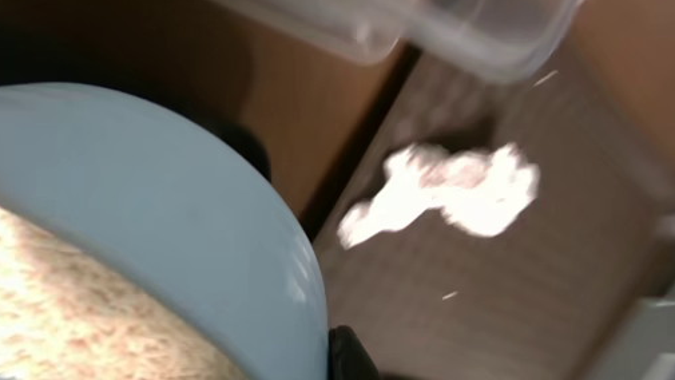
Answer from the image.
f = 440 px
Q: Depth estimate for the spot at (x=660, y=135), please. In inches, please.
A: approximately 15.7 inches
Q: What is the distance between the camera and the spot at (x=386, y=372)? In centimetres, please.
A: approximately 33.4 centimetres
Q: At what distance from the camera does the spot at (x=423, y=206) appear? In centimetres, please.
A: approximately 26.2 centimetres
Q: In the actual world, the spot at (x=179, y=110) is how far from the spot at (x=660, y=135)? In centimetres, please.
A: approximately 41.5 centimetres
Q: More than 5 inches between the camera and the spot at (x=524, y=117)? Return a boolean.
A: true
